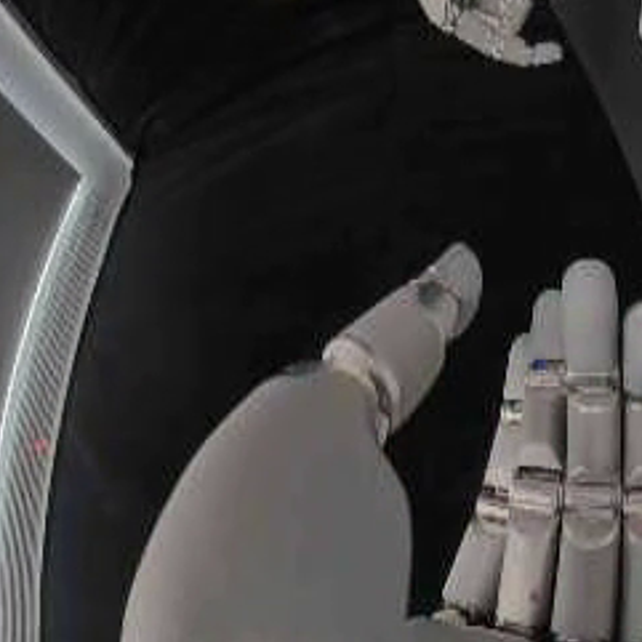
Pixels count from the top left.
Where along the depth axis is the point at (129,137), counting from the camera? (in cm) 217.6cm
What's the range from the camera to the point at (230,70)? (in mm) 1679mm
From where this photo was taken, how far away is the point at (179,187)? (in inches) 63.0in
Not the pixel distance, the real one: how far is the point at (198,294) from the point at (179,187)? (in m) 0.645m
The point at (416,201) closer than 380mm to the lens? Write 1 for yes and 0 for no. 0
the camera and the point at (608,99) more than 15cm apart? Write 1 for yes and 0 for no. 1
